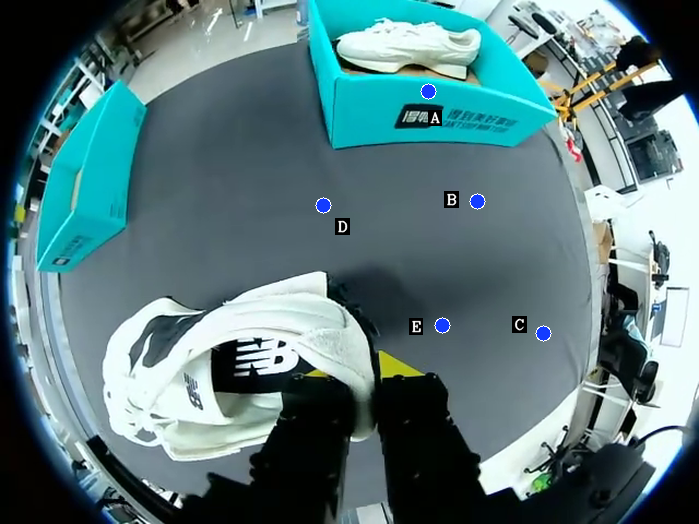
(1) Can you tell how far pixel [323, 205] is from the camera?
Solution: About 0.290 meters.
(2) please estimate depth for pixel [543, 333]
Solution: Around 0.351 meters.
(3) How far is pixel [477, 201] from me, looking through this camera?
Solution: About 0.329 meters.
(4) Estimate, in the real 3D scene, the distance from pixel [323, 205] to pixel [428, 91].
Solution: Estimated: 0.196 meters.
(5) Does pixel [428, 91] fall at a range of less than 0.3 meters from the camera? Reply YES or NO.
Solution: YES
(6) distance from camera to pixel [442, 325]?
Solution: The depth is 0.312 meters.
